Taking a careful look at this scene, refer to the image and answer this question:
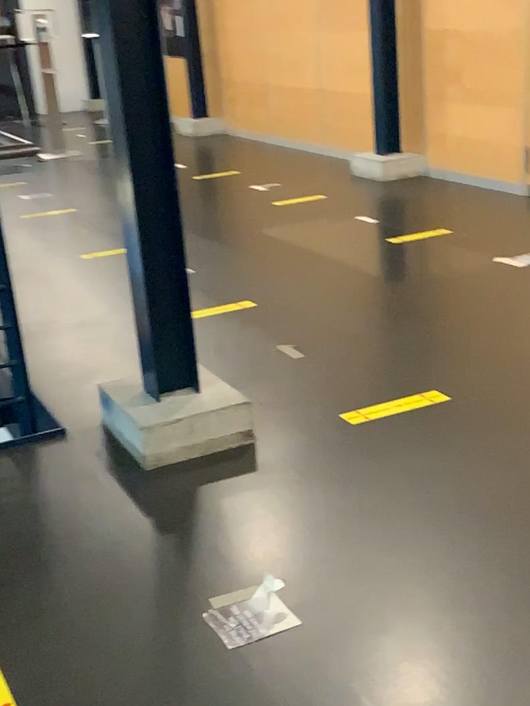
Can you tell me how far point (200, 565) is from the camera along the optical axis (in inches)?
111

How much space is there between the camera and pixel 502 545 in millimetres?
2764

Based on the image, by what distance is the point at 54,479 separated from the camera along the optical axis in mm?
3407

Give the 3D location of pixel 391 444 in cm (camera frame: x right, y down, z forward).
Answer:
(41, 30, 343)

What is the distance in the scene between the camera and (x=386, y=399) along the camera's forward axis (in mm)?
3769

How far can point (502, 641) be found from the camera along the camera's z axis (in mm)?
2354

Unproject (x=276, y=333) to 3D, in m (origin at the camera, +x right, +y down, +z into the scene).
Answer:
(0.05, -0.08, 4.62)

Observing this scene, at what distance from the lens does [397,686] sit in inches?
88.3

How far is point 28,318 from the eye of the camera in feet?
16.5

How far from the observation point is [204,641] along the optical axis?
8.12ft

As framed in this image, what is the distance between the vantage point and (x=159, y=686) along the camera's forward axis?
232cm
